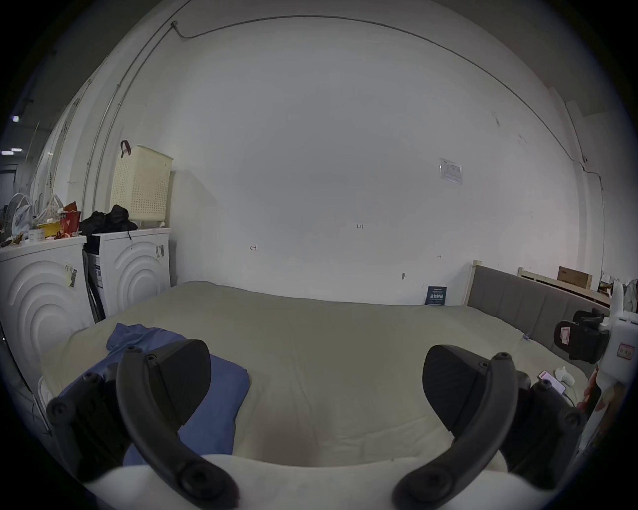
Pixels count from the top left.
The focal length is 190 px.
[INFO] camera proximity the spot at pixel (364, 91) vs the spot at pixel (438, 322): the spot at pixel (438, 322)
[INFO] Euclidean the spot at pixel (438, 322)–the spot at pixel (364, 91): 62.1 in
[INFO] the spot at pixel (381, 379) distance to camera: 18.4 in
